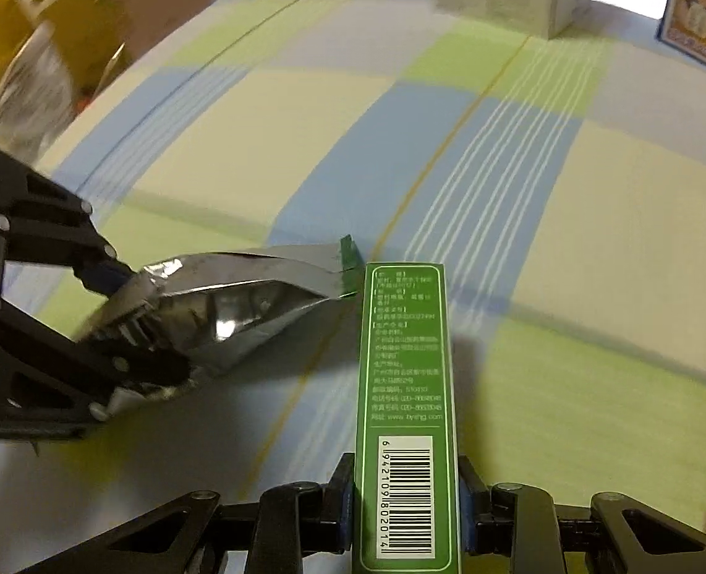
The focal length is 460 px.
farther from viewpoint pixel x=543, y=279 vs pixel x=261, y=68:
Pixel x=261, y=68.
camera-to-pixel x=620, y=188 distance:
10 inches.
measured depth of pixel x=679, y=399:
7 inches.
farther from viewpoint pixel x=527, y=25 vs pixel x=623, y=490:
Pixel x=527, y=25.
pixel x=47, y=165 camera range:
15 inches.
